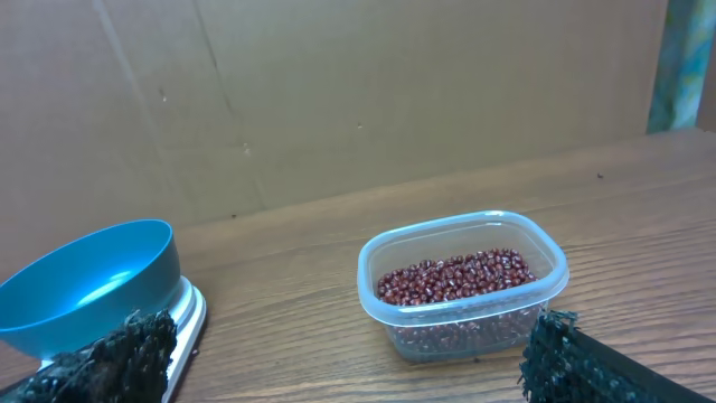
Comparing how far pixel (128,155) and pixel (314,357) are from the camera, the farther is pixel (128,155).
The estimated depth of pixel (313,106) from the camera is 57.3 centimeters.
Pixel (437,361) lies at roughly 29.4 centimeters from the camera.
Relative to the camera, pixel (412,349) sits at a depth of 28.5 centimeters.
The depth of pixel (30,288) is 36.9 centimeters.
Relative to the camera, pixel (122,318) sits at a depth of 31.7 centimeters.
The actual distance between pixel (30,288) and pixel (313,106) is close to 41.1 centimeters.
